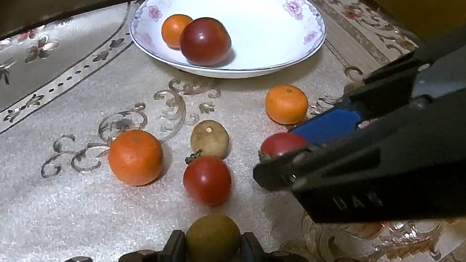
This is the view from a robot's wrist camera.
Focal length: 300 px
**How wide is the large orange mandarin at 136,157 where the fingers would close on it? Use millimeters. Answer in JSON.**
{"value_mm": 34}

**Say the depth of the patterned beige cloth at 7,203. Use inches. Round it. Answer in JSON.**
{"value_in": 7}

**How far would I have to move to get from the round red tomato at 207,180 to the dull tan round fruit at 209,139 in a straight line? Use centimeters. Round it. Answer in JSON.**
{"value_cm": 3}

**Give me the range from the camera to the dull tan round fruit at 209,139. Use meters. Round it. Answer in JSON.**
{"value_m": 0.18}

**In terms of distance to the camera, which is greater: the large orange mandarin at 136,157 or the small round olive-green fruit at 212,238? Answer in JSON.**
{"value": "large orange mandarin"}

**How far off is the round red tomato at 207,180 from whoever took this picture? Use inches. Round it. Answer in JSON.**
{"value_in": 7}

